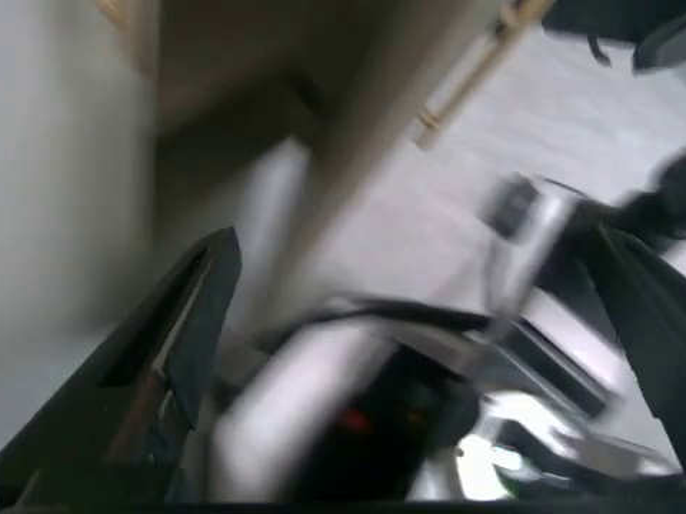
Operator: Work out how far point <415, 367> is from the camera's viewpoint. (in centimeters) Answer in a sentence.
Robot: Relative to the camera, point <415, 367> sits at a depth of 62.4 cm.
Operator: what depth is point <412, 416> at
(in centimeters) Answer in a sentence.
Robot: Point <412, 416> is at a depth of 59.1 cm.
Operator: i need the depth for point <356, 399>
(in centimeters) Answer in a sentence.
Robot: The estimated depth of point <356, 399> from the camera is 59.1 cm.
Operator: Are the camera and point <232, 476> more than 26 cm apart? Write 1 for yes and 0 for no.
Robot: 1
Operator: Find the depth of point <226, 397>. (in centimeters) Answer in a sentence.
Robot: The camera sees point <226, 397> at a depth of 56.9 cm.
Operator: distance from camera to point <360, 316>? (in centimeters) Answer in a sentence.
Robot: From the look of it, point <360, 316> is 63.2 cm from the camera.
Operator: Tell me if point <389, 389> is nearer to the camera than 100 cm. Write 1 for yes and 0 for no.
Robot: 1
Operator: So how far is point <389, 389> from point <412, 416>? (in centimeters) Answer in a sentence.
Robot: From point <389, 389> to point <412, 416> it is 4.5 cm.
